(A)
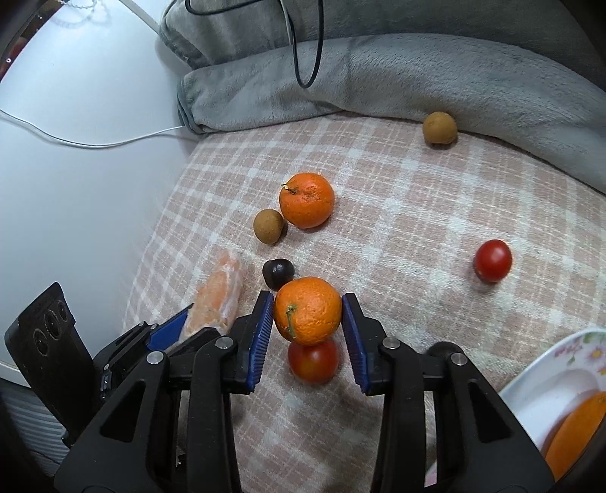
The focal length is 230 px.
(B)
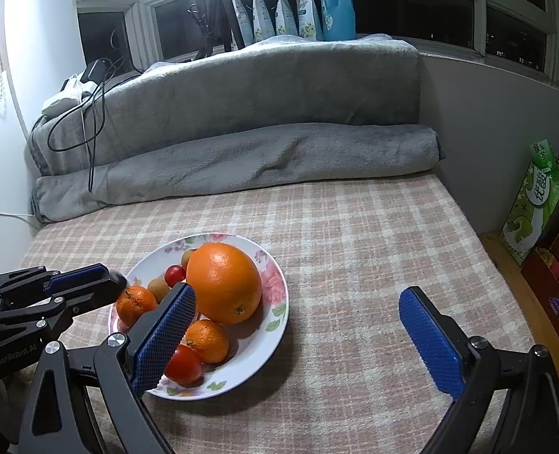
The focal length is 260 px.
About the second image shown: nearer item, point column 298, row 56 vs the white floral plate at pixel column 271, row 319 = the white floral plate at pixel column 271, row 319
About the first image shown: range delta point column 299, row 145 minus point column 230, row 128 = -0.061 meters
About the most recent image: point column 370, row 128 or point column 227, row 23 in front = point column 370, row 128
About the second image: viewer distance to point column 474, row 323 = 0.176 meters
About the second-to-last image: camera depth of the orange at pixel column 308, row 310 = 0.109 meters
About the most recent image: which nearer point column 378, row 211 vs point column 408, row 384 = point column 408, row 384
